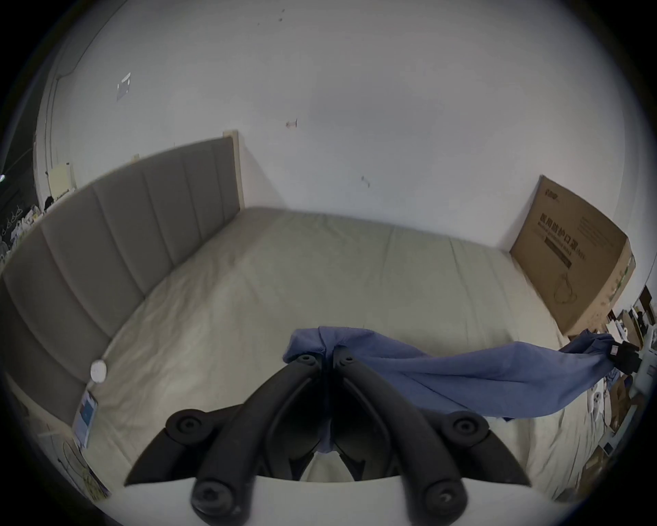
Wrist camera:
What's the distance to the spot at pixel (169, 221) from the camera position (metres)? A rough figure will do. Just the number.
0.45

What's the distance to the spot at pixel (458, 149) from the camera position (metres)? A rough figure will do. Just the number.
0.60

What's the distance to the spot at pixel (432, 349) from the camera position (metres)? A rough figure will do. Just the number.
0.36

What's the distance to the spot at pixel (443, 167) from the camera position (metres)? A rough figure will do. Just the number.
0.66

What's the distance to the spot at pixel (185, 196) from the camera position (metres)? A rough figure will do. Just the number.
0.50

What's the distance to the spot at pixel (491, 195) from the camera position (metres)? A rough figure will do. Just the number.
0.67

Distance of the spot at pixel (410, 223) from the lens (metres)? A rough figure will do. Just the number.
0.84

